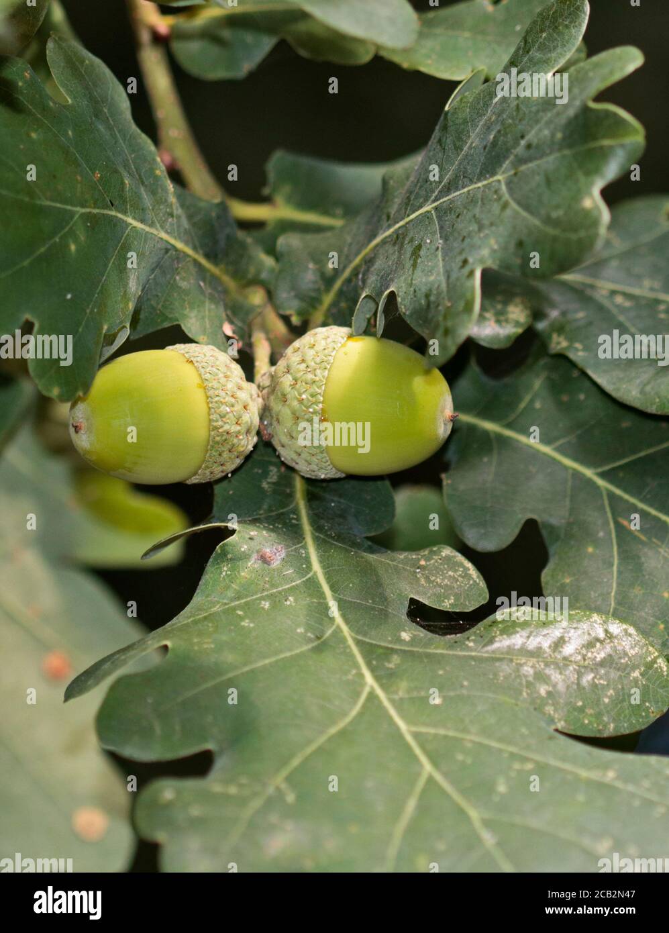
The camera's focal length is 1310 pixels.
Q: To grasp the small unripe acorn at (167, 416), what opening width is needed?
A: about 0.6 inches
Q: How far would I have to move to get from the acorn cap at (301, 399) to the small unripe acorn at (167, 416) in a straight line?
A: about 0.6 inches
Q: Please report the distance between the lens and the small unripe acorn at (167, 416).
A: about 5.9 inches
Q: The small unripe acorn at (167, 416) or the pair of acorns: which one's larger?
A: the pair of acorns
